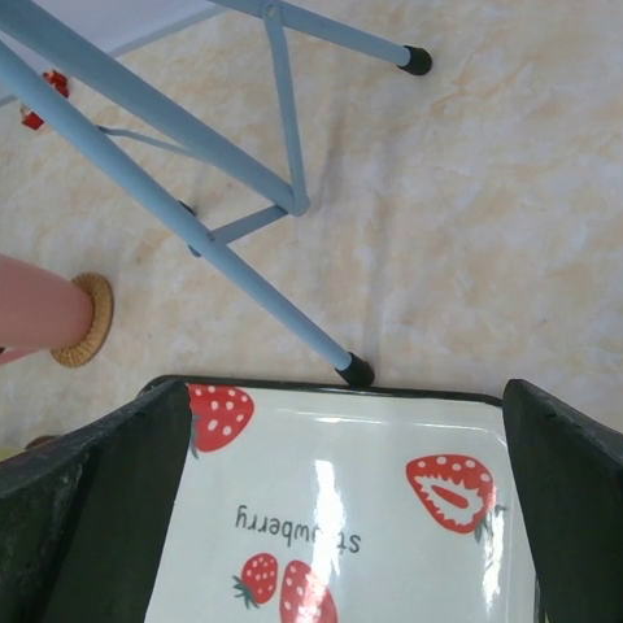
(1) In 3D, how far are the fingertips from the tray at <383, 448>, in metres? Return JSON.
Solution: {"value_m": 0.241}
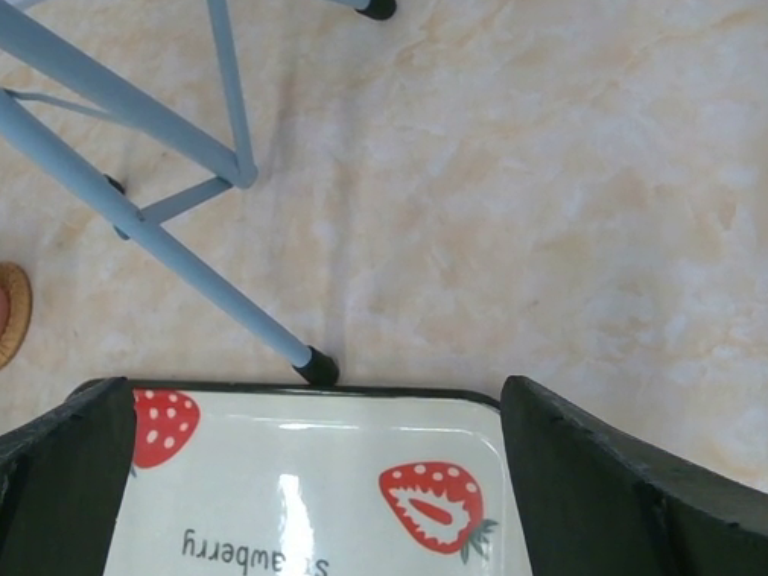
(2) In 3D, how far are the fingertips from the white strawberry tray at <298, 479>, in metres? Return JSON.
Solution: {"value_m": 0.260}
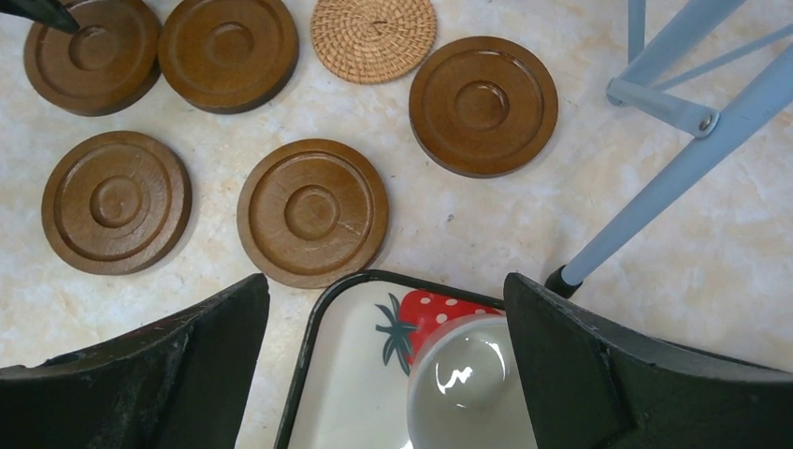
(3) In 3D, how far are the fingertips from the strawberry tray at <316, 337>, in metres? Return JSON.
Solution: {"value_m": 0.145}
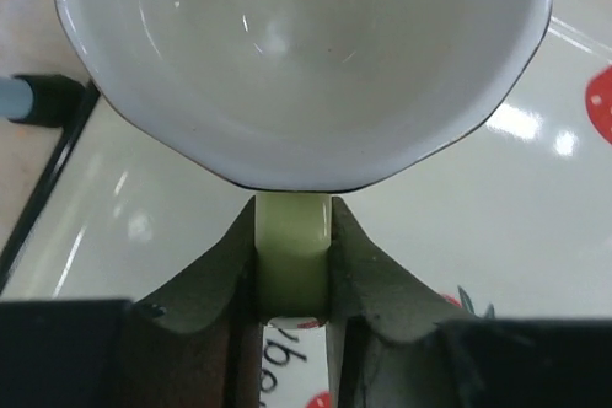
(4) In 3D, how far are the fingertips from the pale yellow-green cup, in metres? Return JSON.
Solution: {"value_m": 0.046}
